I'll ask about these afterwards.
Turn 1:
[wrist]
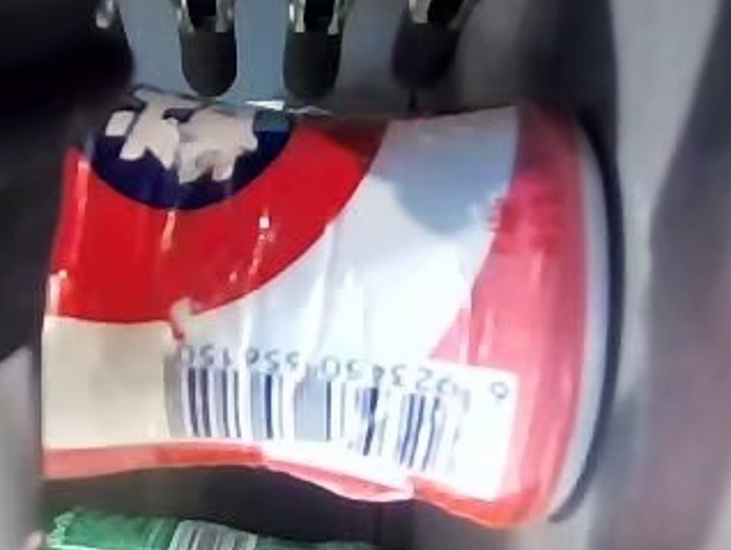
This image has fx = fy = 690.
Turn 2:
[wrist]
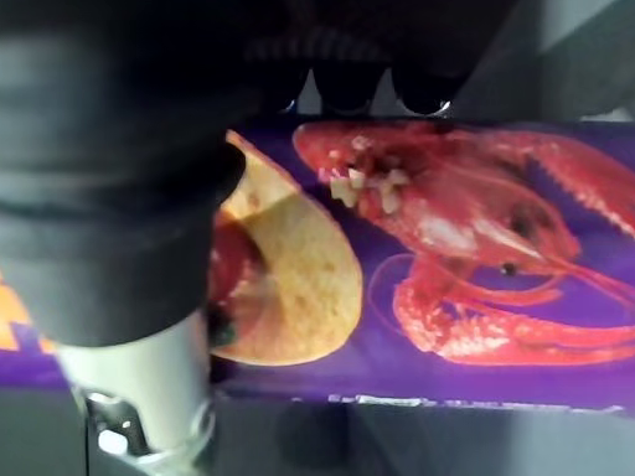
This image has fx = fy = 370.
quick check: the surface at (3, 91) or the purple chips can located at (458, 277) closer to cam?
The surface at (3, 91).
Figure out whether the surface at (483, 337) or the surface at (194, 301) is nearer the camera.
The surface at (194, 301).
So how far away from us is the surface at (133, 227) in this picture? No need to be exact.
About 47 mm.
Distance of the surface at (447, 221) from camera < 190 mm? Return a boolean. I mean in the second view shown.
True
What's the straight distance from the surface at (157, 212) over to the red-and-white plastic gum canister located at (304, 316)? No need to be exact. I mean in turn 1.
About 28 mm.
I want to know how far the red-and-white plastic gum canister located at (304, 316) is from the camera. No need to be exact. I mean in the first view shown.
About 104 mm.
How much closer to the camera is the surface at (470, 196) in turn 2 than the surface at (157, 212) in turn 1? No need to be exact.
23 mm.
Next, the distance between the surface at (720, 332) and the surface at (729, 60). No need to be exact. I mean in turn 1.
About 26 mm.
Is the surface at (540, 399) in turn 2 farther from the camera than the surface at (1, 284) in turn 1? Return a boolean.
True
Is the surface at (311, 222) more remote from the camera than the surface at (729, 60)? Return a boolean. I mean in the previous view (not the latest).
True
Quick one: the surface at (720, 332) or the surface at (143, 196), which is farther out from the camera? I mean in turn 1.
The surface at (143, 196).
